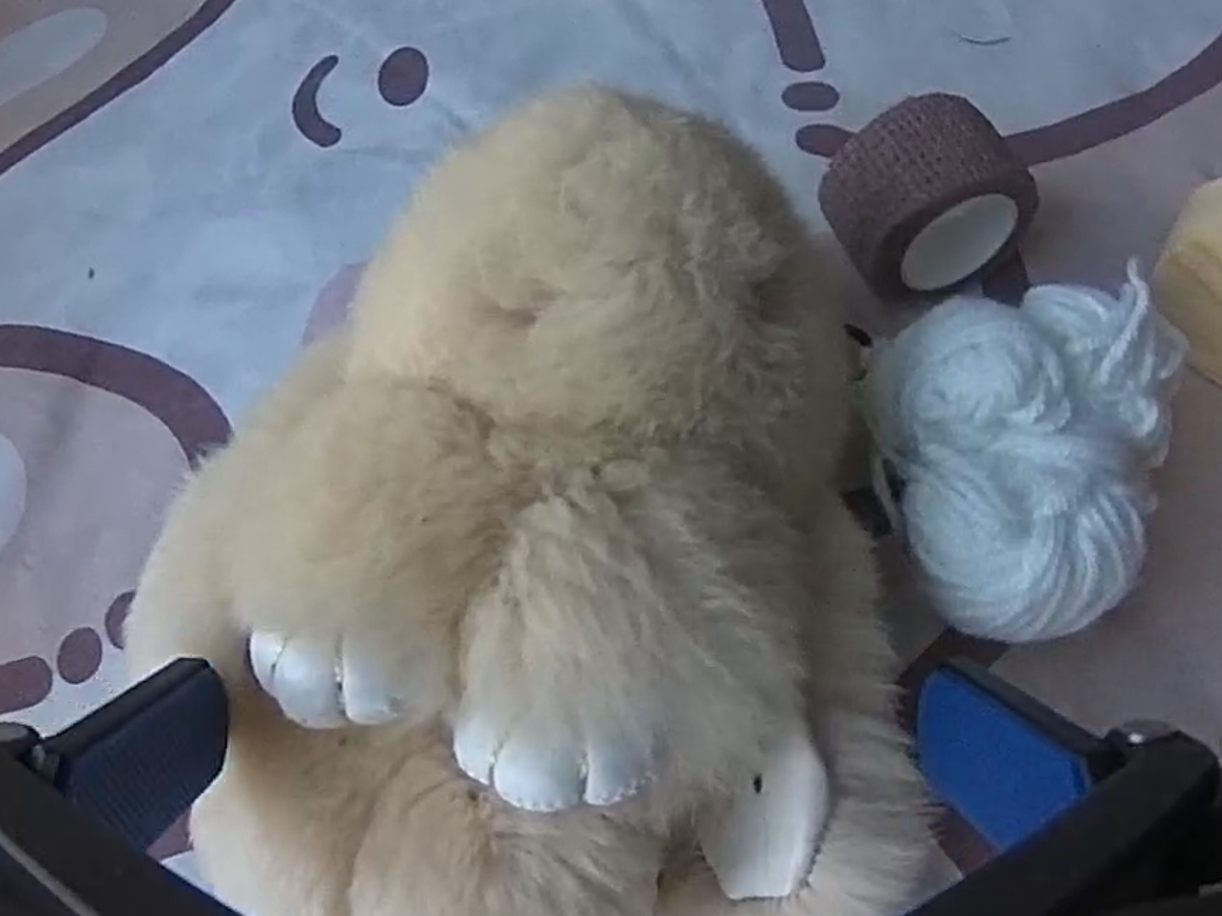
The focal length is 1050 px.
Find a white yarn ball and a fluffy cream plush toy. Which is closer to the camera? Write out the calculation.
White yarn ball: at (1025, 429), depth ≈ 16.6 cm
Fluffy cream plush toy: at (523, 581), depth ≈ 13.1 cm
Compare the depths: 13.1 < 16.6
Answer: fluffy cream plush toy
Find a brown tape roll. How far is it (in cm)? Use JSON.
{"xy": [923, 193], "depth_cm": 19.7}
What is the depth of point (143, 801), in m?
0.110
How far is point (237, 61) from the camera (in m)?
0.289
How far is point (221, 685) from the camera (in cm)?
13.3
